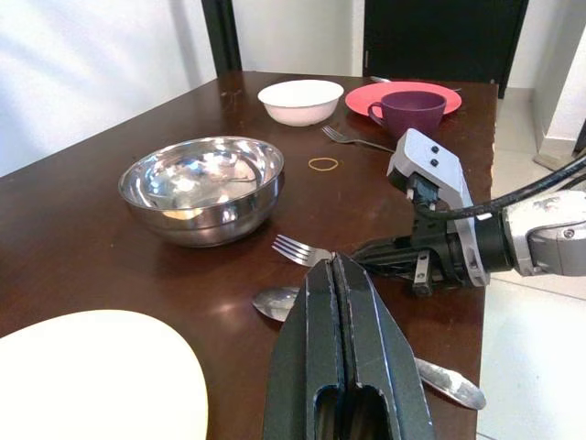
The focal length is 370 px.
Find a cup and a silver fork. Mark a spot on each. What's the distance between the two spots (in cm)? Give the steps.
Cup: pixel (397, 114), depth ≈ 51.9 cm
Silver fork: pixel (306, 256), depth ≈ 35.1 cm
Offset in the image plane ≈ 22.6 cm
Depth offset = 51.9 − 35.1 = 16.8 cm
Total distance = √(offset in the image plane² + depth offset²) = √(22.6² + 16.8²) = 28.2 cm
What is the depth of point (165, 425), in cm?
22.3
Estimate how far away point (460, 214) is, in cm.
22.5
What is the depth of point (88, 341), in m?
0.276
